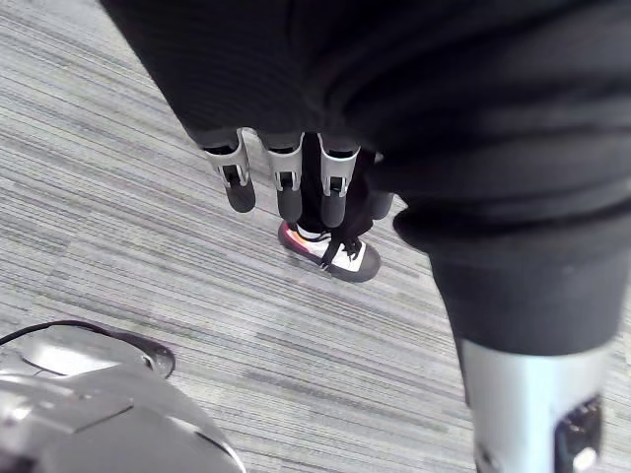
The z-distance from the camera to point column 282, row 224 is 600 mm.
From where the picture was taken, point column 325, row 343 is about 587 mm away.
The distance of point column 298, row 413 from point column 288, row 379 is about 61 mm.
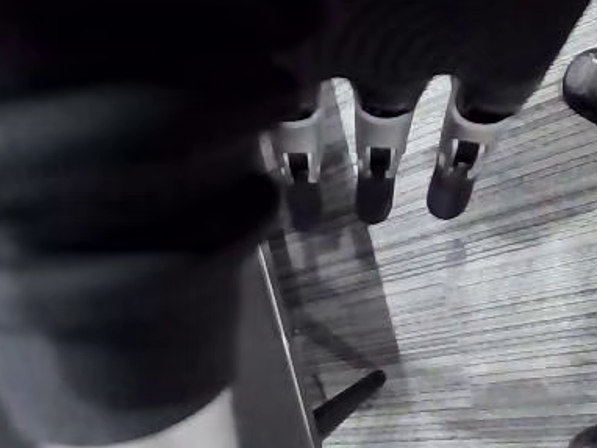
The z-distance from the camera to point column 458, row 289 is 605 mm.
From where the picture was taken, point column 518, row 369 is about 574 mm away.
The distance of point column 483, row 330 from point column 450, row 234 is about 134 mm.
